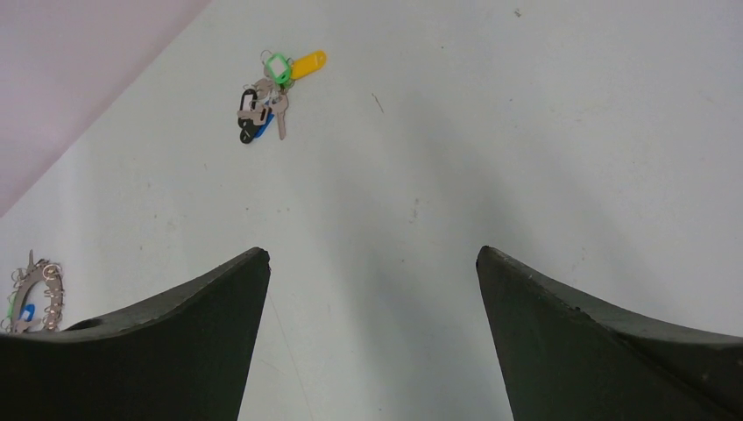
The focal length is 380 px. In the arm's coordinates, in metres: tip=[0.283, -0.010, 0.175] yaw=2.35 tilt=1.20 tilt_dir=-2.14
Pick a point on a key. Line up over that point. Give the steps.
Key: at (279, 104)
Where the gripper would land: (478, 280)
Offset right in the picture ≈ -0.201 m
Offset up in the picture ≈ 0.197 m
Picture right, in the arm's axes = (cos(yaw), sin(yaw)) = (cos(2.35), sin(2.35)) = (-0.703, 0.711)
Picture up, in the arm's axes = (-sin(yaw), cos(yaw)) = (-0.711, -0.703)
Move = offset right · picture right + offset up · picture up = -0.201 · (-0.703, 0.711) + 0.197 · (-0.711, -0.703) = (0.001, -0.281) m
Goal = tip + move = (0.283, -0.010) + (0.001, -0.281) = (0.284, -0.291) m
Distance to move = √(0.001² + (-0.281)²) = 0.281 m
Lined up already (within 0.02 m)? 0.281 ≥ 0.02, so no
